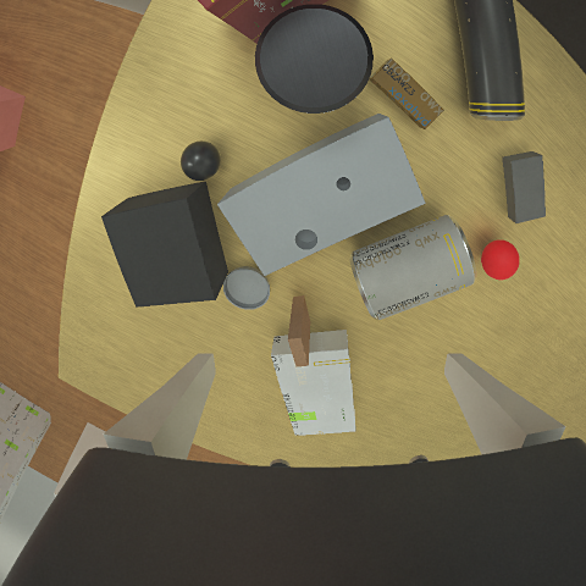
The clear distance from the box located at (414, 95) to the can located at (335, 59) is 1 centimetre.
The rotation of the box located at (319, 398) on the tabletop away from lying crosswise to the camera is 80°.
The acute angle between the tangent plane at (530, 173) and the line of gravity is 90°.
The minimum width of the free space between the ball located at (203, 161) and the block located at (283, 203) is 2 centimetres.
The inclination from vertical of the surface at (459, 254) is 65°.
